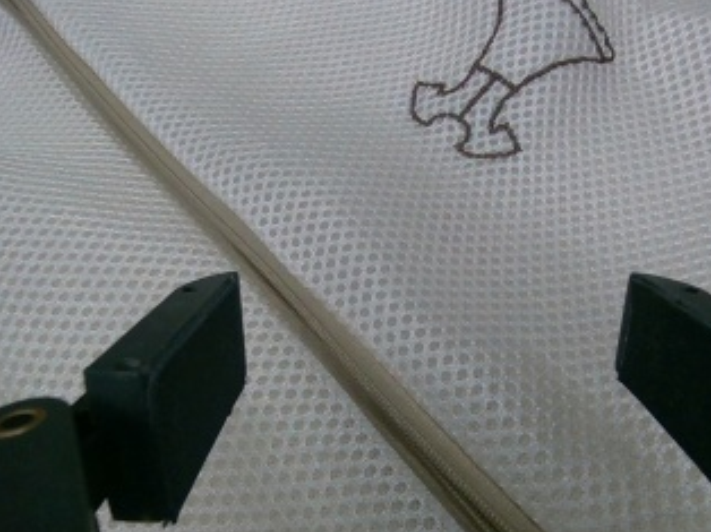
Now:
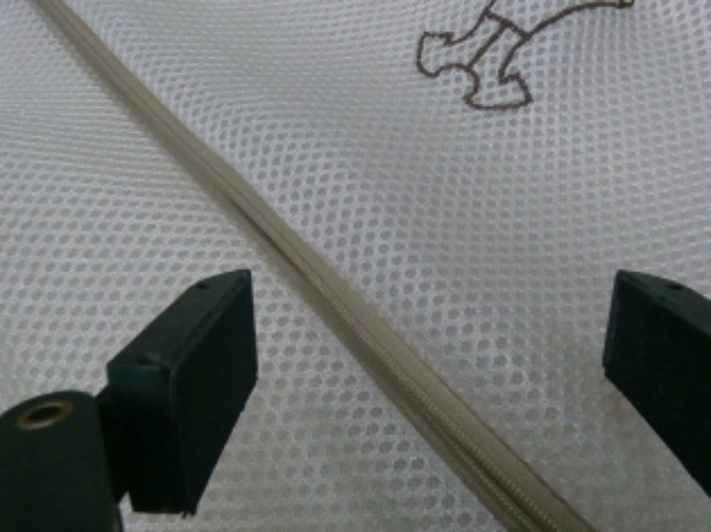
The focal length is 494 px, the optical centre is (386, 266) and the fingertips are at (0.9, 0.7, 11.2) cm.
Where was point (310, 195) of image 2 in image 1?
[310, 241]
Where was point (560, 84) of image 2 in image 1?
[547, 135]
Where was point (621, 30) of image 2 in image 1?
[603, 84]
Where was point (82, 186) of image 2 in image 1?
[89, 231]
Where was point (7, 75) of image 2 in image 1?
[14, 117]
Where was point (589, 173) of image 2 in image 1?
[575, 220]
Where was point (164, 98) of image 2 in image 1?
[168, 144]
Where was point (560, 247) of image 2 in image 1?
[548, 293]
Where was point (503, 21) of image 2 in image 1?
[493, 74]
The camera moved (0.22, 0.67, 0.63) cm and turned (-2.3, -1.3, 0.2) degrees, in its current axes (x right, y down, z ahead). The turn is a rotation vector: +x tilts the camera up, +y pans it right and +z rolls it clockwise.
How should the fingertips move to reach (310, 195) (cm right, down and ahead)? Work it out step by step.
Same point in image 1: (310, 241)
Lens distortion: small
Without the rotation = (310, 241) rotated by (2.3, 1.3, -0.2) degrees = (321, 221)
Disparity in y = 221 - 195 = 26 px
Pixels from centre = 221 - 266 = -45 px
Depth = (focal length * move down - pixels from centre * move ahead) / disparity = (494 * 0.67 - (-45) * 0.63) / 26 = (330.98 - (-28.35)) / 26 = 359.33 / 26 = 13.8 cm
Right of the camera = (x - centre x) * depth / focal length = (310 - 386) * 13.8 / 494 = -2.1 cm
Down from the camera = (y - centre y) * depth / focal length = (195 - 266) * 13.8 / 494 = -2.0 cm
Offset = (right, down, depth) - fingertips = (-2.1, -2.0, 13.8) - (0.9, 0.7, 11.2) = (-3.0, -2.7, 2.6) cm
Between the fingers? no
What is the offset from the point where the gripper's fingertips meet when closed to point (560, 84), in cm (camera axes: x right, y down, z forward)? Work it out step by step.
Same point in image 1: (547, 135)
Lens distortion: small
Without the rotation = (547, 135) rotated by (2.3, 1.3, -0.2) degrees = (561, 112)
Disparity in y = 112 - 84 = 28 px
Pixels from centre = 112 - 266 = -154 px
Depth = (focal length * move down - pixels from centre * move ahead) / disparity = (494 * 0.67 - (-154) * 0.63) / 28 = (330.98 - (-97.02)) / 28 = 428 / 28 = 15.3 cm
Right of the camera = (x - centre x) * depth / focal length = (560 - 386) * 15.3 / 494 = 5.4 cm
Down from the camera = (y - centre y) * depth / focal length = (84 - 266) * 15.3 / 494 = -5.6 cm
Offset = (right, down, depth) - fingertips = (5.4, -5.6, 15.3) - (0.9, 0.7, 11.2) = (4.5, -6.3, 4.1) cm
Between the fingers? no
